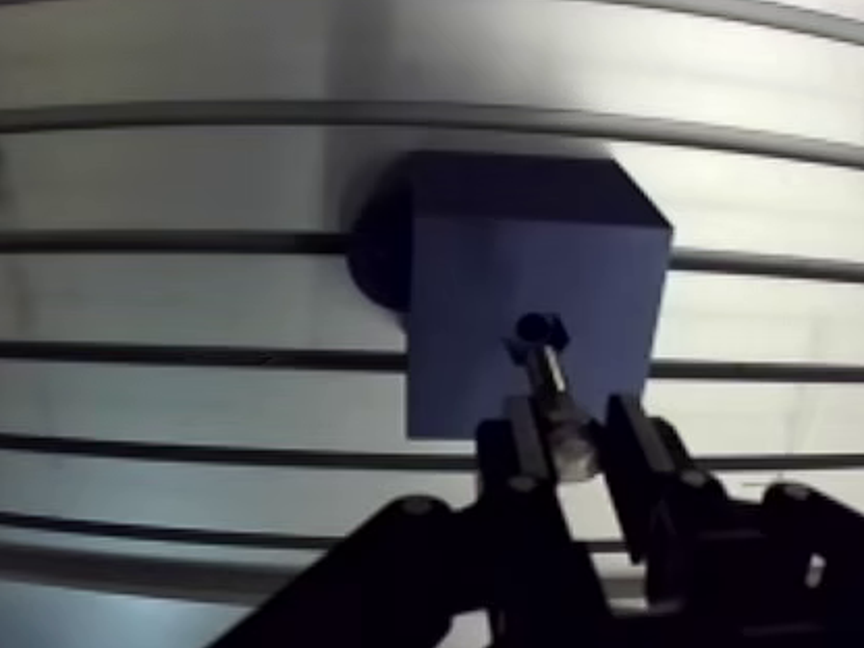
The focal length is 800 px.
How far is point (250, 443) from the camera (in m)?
0.336
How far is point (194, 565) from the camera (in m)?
0.374
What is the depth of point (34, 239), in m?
0.292
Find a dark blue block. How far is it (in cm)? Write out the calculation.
Pixel: (541, 233)
Opposite edges: (412, 296), (661, 292)
Span in the image = √((661 − 412)² + (296 − 292)²) = 249 px
True span ≈ 7.3 cm
Distance = focal length × true span / span in the image = 800 × 7.3 / 249 = 23.5 cm
